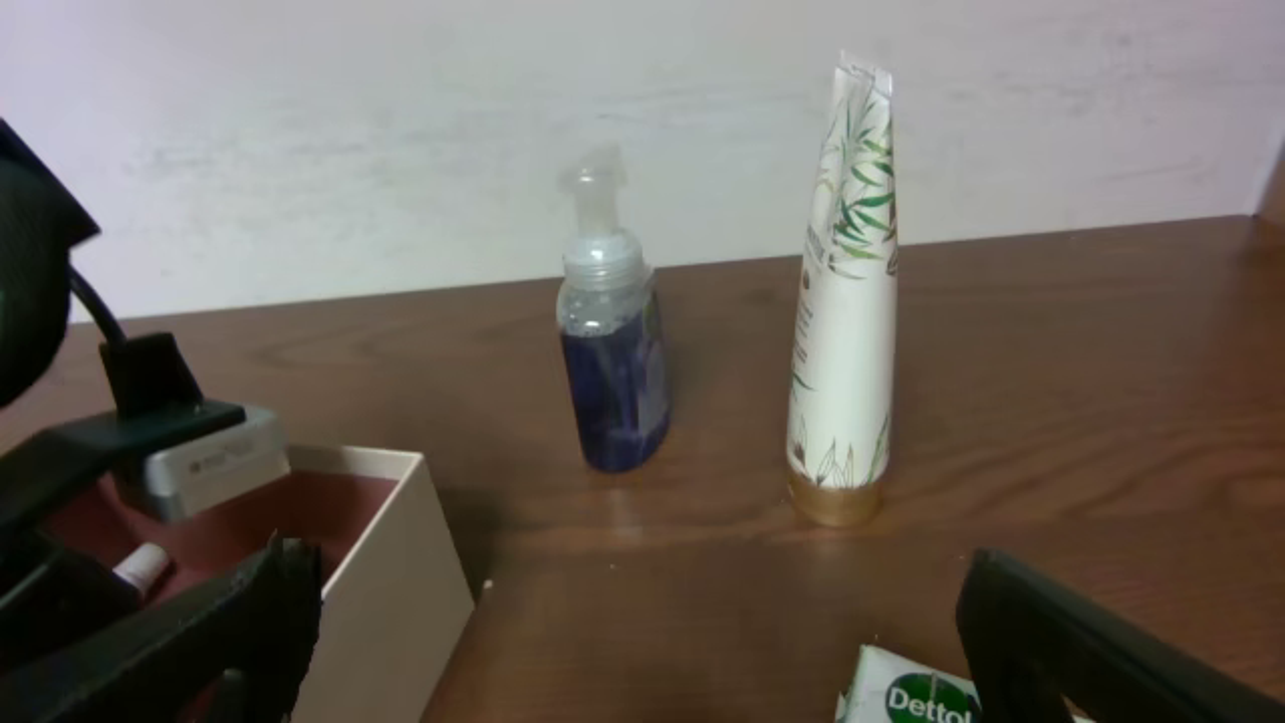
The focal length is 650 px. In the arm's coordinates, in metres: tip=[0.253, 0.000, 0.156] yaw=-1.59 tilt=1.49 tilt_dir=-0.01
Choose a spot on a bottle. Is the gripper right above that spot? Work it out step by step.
Bottle: at (609, 312)
Spot straight below the gripper: below the image
Error right in the image ≈ -0.024 m
Error up in the image ≈ 0.231 m
Image right, in the arm's axes = (cos(yaw), sin(yaw)) = (cos(-1.59), sin(-1.59)) = (-0.019, -1.000)
Image up, in the arm's axes = (-sin(yaw), cos(yaw)) = (1.000, -0.019)
Move = error right × image right + error up × image up = -0.024 × (-0.019, -1.000) + 0.231 × (1.000, -0.019) = (0.231, 0.020) m
Target = tip + move = (0.253, 0.000) + (0.231, 0.020) = (0.484, 0.020) m
Length of the move = √(0.231² + 0.020²) = 0.232 m
Lined up (within 0.02 m)? 0.232 ≥ 0.02, so no
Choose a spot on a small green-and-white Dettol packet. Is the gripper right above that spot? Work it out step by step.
Small green-and-white Dettol packet: at (904, 691)
Spot straight below the gripper: below the image
Error right in the image ≈ 0.070 m
Error up in the image ≈ 0.069 m
Image right, in the arm's axes = (cos(yaw), sin(yaw)) = (cos(-1.59), sin(-1.59)) = (-0.019, -1.000)
Image up, in the arm's axes = (-sin(yaw), cos(yaw)) = (1.000, -0.019)
Move = error right × image right + error up × image up = 0.070 × (-0.019, -1.000) + 0.069 × (1.000, -0.019) = (0.068, -0.071) m
Target = tip + move = (0.253, 0.000) + (0.068, -0.071) = (0.321, -0.071) m
Length of the move = √(0.068² + (-0.071)²) = 0.098 m
Lined up (within 0.02 m)? 0.098 ≥ 0.02, so no
